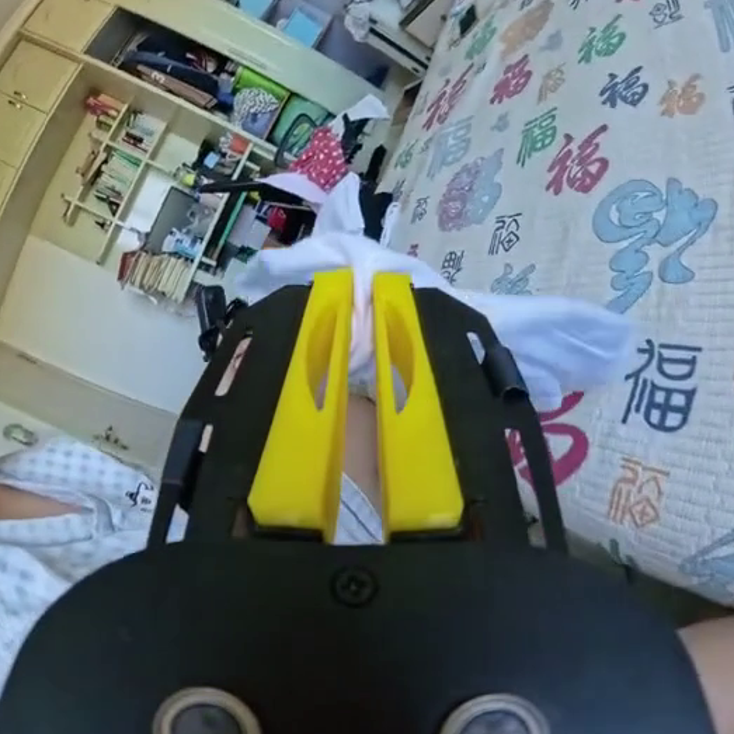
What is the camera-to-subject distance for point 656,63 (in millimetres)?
358

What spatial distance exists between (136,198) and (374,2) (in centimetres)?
220.8

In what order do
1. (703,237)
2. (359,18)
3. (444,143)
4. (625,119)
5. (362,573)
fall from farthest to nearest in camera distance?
1. (359,18)
2. (444,143)
3. (625,119)
4. (703,237)
5. (362,573)

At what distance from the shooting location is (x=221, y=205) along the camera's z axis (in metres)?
2.406

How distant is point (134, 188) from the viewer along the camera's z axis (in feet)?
8.131

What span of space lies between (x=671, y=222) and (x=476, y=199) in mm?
404

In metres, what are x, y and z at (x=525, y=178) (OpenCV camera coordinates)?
(0.267, -0.302, 0.575)

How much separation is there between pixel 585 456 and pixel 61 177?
11.665ft

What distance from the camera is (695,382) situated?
0.294 m

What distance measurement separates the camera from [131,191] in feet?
8.016

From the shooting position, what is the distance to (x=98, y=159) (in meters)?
2.272

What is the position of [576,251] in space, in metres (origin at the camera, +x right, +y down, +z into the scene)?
(0.273, -0.139, 0.457)

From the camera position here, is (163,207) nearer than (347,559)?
No

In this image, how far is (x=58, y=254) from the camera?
245.8cm

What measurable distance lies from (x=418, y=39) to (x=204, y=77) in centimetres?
150.2

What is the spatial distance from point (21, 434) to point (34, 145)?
1.852 meters

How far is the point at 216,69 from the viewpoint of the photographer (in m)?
2.232

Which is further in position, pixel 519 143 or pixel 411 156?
pixel 411 156

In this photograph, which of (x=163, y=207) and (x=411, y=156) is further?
(x=163, y=207)

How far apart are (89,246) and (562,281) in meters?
3.266

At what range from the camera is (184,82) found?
6.707 feet

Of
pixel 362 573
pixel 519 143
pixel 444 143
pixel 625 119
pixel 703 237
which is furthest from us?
pixel 444 143

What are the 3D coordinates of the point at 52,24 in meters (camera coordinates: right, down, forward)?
(-2.168, -2.150, 1.455)
